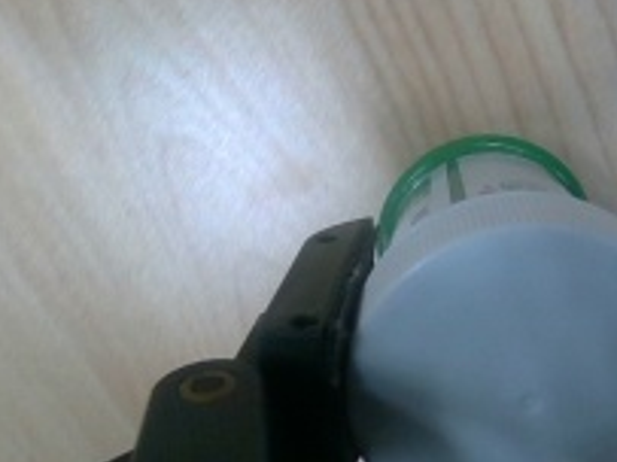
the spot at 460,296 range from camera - 68 mm.
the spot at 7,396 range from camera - 171 mm.
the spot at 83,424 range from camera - 171 mm.
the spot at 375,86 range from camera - 137 mm.
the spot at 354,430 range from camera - 75 mm.
